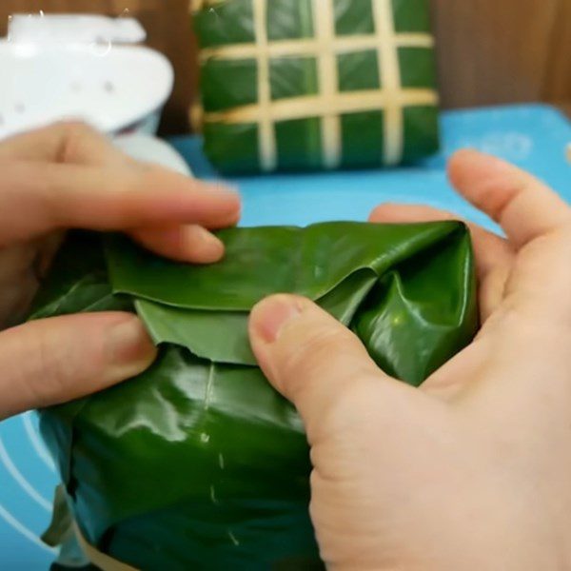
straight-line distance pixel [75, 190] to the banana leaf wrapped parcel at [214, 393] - 9.0cm
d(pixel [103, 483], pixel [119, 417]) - 2.6cm
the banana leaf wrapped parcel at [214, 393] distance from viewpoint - 39.3cm
